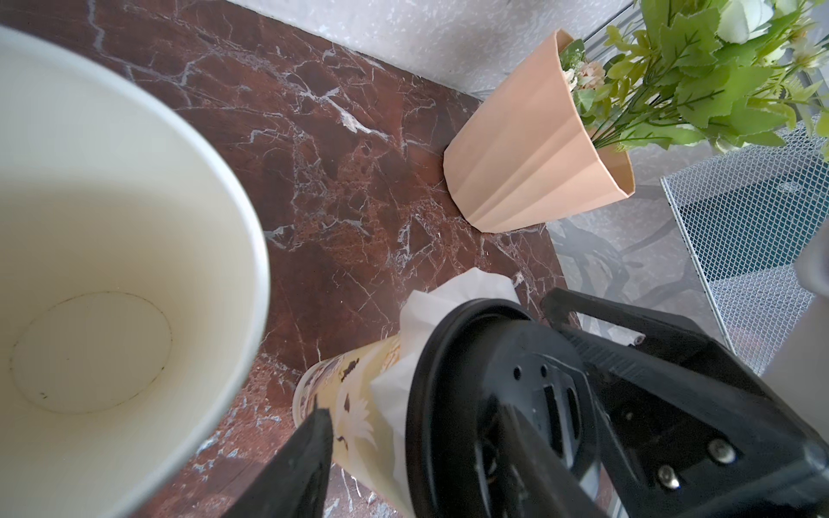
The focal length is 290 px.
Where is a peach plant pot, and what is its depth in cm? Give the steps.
Location: (528, 173)
Edges: (447, 183), (580, 120)
Apparent span = √((580 - 447)² + (183 - 120)²) = 147 px
Physical span ≈ 17.4 cm
Distance from the camera = focal length × physical span / apparent span = 290 × 17.4 / 147 = 34.3 cm
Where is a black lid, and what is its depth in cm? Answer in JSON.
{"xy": [493, 358], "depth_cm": 9.1}
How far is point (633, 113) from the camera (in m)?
0.30
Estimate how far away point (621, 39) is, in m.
0.36
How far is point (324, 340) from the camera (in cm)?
25.0
